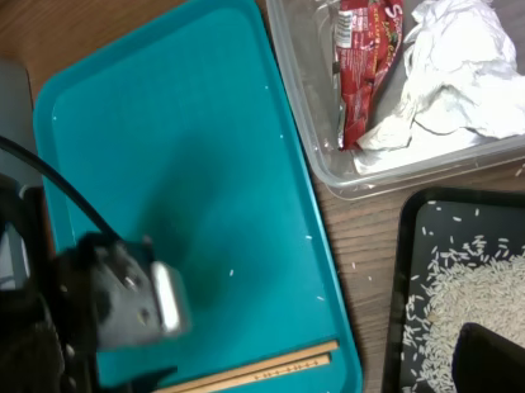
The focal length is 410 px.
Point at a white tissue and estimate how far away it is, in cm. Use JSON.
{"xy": [466, 89], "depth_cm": 29.4}
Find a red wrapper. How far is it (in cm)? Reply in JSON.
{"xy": [369, 13], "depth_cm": 33.1}
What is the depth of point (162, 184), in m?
0.428
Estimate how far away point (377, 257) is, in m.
0.343
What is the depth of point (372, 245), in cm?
34.5
